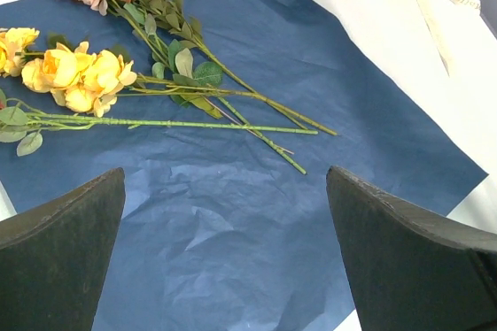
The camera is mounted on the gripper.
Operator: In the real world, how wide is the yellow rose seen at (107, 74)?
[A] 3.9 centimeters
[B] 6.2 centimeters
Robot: [A] 3.9 centimeters
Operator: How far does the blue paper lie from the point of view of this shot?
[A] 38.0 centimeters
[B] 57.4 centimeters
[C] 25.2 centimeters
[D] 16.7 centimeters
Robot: [A] 38.0 centimeters
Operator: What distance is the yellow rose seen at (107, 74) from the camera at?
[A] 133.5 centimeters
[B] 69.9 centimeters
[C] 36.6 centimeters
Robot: [C] 36.6 centimeters
